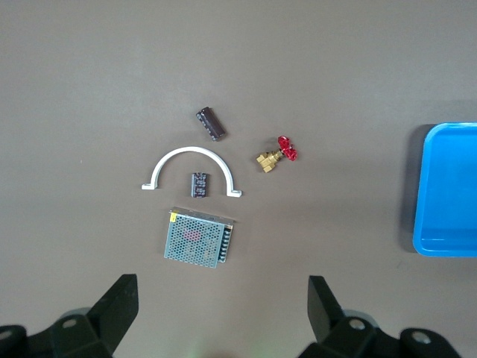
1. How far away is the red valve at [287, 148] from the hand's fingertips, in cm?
39.8 cm away.
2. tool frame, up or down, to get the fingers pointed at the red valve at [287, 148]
Move up.
